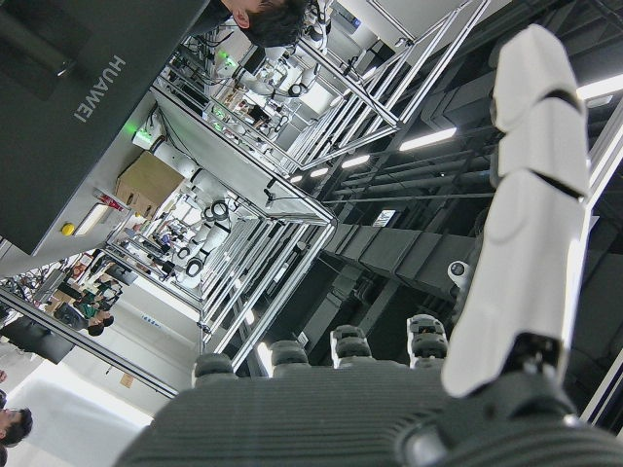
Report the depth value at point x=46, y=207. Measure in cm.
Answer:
66.1
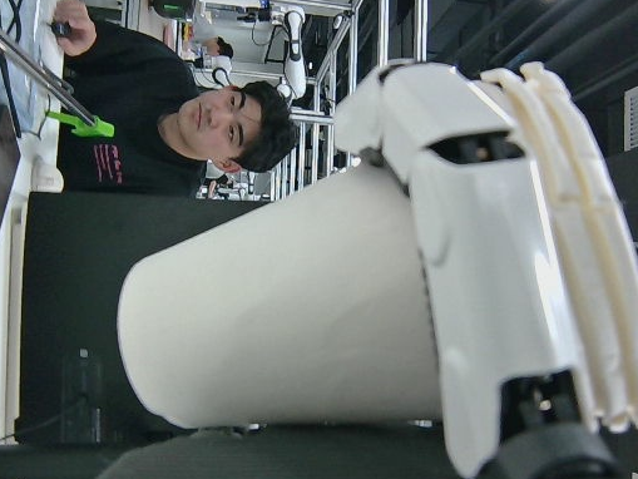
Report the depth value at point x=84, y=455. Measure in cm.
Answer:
55.5
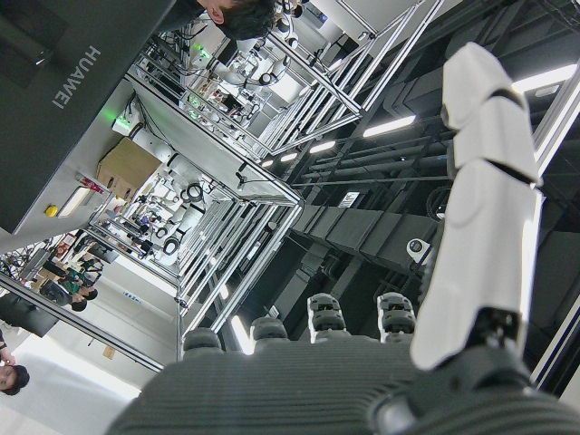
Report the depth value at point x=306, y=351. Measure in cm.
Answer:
10.4
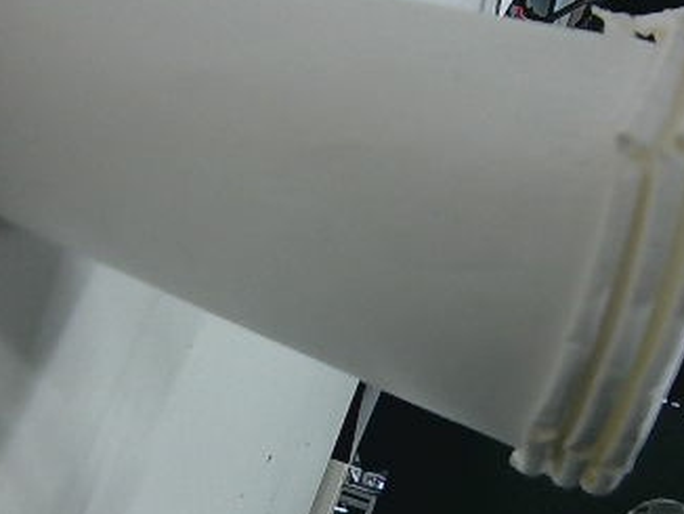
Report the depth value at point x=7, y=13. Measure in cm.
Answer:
16.3
